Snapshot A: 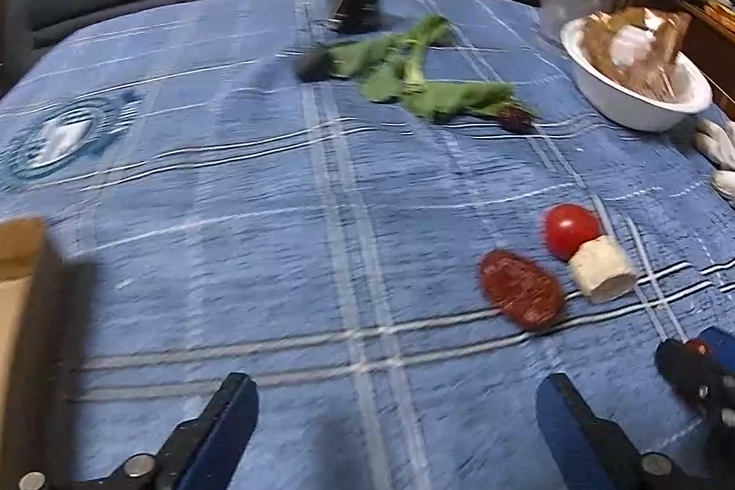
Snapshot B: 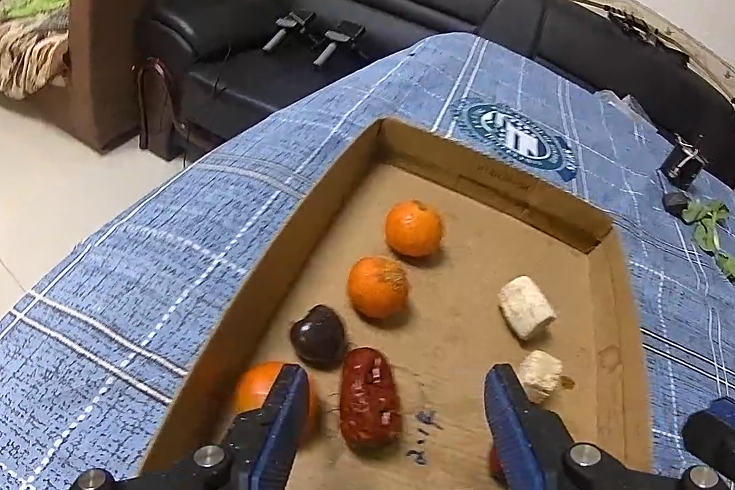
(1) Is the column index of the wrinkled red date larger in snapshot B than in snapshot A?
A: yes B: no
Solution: B: no
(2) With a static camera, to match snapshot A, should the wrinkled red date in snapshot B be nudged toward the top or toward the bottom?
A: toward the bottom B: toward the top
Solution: B: toward the top
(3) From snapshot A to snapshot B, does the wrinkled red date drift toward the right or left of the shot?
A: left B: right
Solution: A: left
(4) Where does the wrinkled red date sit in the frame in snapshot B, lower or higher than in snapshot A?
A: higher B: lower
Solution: B: lower
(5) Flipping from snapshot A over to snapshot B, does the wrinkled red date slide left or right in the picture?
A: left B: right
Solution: A: left
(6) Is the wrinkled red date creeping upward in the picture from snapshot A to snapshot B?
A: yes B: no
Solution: B: no
